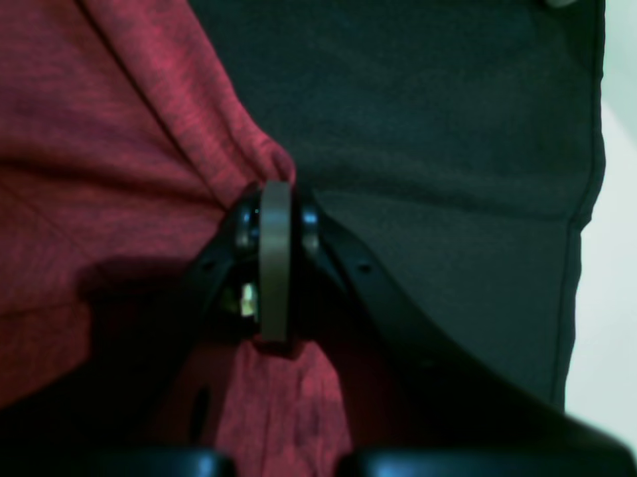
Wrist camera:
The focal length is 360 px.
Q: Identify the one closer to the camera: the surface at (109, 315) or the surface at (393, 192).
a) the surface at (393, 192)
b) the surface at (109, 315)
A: b
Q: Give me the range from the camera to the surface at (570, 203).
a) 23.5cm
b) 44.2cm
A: a
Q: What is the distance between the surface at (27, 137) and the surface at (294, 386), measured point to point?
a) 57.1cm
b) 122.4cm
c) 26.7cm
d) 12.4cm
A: d
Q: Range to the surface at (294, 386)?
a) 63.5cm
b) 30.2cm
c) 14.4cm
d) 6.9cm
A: c
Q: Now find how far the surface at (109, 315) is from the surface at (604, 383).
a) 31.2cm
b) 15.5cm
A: a
